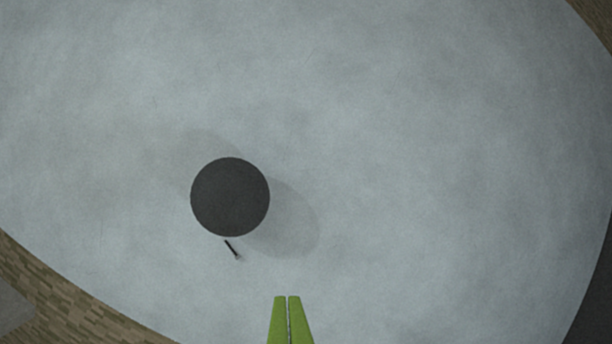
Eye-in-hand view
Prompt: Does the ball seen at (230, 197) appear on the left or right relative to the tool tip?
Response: left

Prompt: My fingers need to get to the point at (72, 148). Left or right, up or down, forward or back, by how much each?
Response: 198 millimetres to the left, then 60 millimetres up, then 118 millimetres forward

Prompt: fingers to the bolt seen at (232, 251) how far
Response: 98 millimetres

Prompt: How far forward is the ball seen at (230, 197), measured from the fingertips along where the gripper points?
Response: 50 millimetres

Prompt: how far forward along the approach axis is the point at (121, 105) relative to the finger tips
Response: 128 millimetres

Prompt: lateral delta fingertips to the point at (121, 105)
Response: 142 millimetres to the left

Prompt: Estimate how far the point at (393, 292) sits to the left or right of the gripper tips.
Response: 101 millimetres to the right

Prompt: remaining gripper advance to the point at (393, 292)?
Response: 75 millimetres

